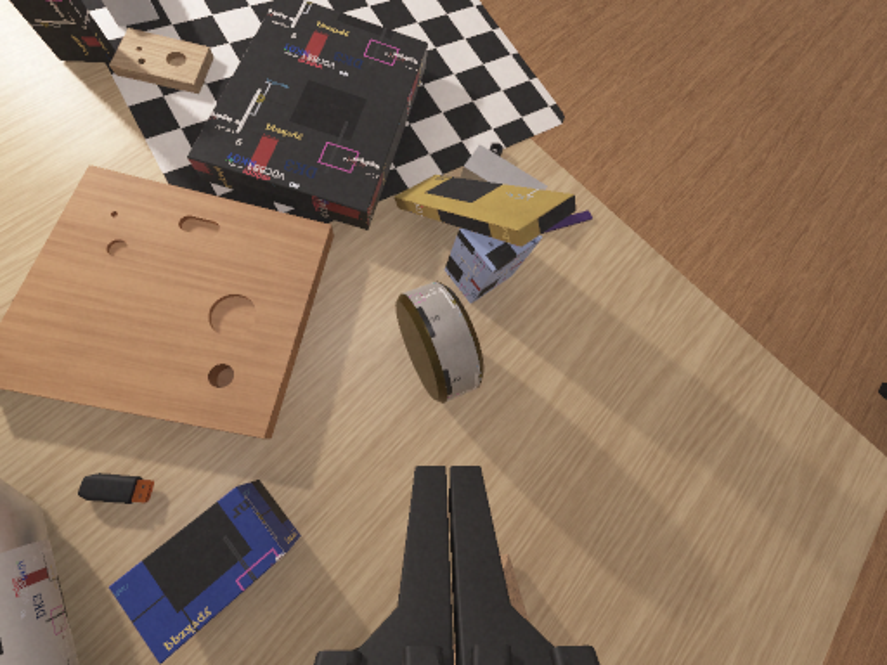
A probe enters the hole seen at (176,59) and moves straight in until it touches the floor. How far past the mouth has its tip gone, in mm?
6mm

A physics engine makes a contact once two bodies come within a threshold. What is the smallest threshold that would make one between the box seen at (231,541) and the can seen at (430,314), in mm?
129mm

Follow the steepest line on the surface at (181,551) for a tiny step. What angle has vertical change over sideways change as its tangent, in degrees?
0°

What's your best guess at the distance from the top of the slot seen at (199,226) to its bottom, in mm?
5mm

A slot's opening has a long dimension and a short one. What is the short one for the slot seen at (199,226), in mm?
14mm

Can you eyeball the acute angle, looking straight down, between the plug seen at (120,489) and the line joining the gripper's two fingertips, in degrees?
6°

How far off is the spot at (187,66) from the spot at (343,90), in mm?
145mm

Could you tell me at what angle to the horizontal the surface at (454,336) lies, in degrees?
11°

